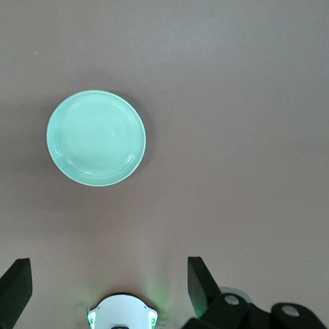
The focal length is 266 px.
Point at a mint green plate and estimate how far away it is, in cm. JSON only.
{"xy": [96, 138], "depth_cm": 55.1}
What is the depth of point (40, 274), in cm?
68.5
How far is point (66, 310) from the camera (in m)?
0.728
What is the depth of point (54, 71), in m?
0.511
